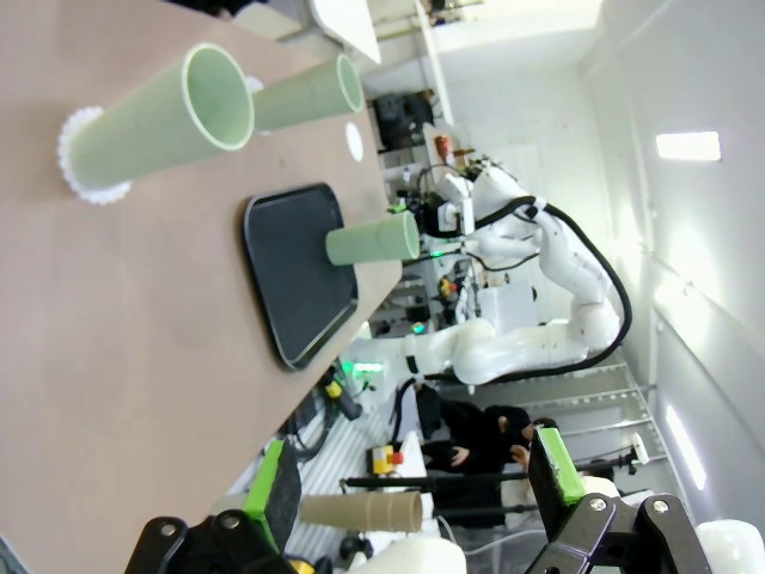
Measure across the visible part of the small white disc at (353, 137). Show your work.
True size ≈ 10.3 cm
Opposite edges: (348, 122), (361, 161)
Size in the image = sqrt((361 - 348)^2 + (161 - 122)^2) = 41 px
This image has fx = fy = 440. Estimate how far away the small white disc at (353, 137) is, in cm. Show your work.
Distance = focal length * true size / size in the image = 440 * 10.3 / 41 = 110.5 cm
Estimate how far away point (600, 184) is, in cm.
480.8
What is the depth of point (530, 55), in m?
3.976
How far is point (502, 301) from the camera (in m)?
2.695
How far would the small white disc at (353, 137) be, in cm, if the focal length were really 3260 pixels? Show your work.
Distance = focal length * true size / size in the image = 3260 * 10.3 / 41 = 819.0 cm
